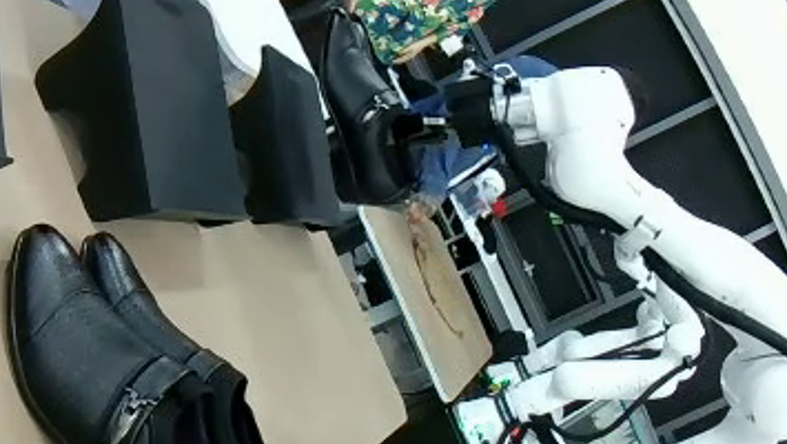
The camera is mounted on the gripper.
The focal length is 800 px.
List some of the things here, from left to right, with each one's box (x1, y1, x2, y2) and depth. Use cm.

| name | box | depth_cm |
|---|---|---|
| black plastic step stool | [231, 47, 341, 229] | 105.4 |
| black leather shoe | [319, 9, 415, 206] | 104.7 |

